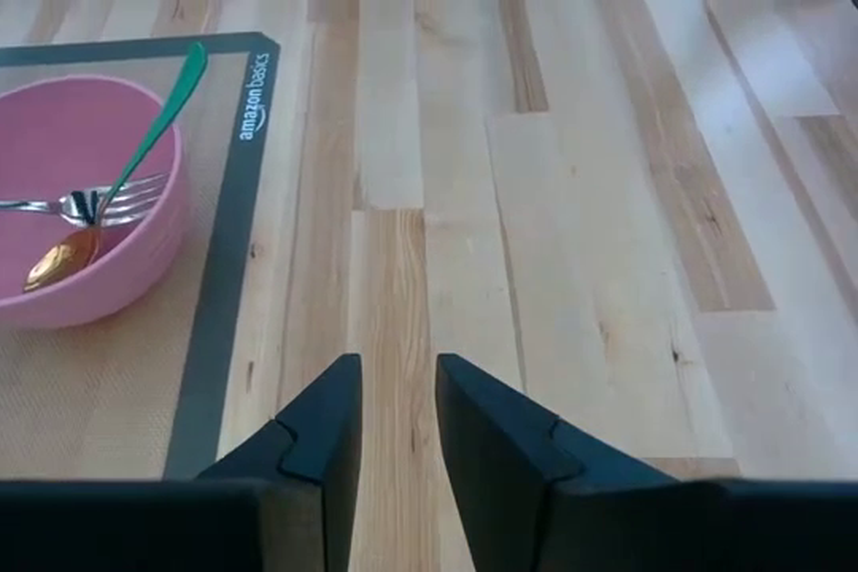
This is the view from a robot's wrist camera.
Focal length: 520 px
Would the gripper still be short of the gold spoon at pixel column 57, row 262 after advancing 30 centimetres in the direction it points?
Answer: no
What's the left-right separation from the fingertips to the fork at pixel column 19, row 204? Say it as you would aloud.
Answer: left: twenty centimetres
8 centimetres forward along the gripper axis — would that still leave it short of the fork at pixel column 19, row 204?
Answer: yes
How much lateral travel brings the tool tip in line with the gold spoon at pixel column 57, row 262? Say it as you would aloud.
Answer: left: eighteen centimetres
